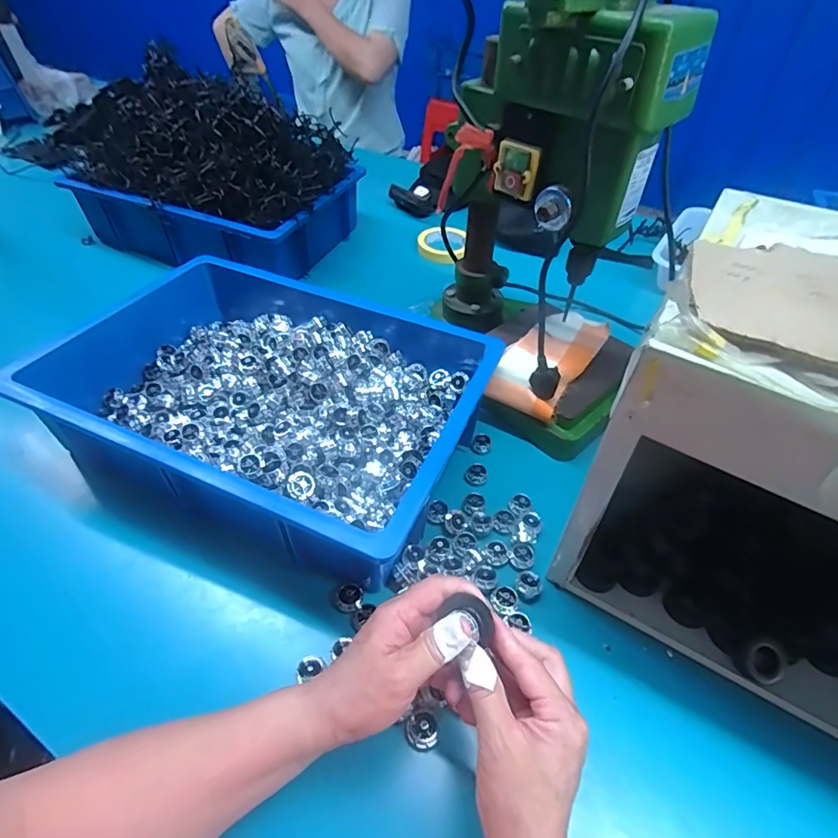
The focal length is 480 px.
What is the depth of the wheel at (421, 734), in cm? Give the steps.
Edge pixels: (421, 710), (421, 751)
Physical size ≈ 3.0 cm
Apparent size = 751 - 710 = 41 px
Distance from the camera = focal length · physical size / apparent size = 480 · 3.0 / 41 = 35.1 cm
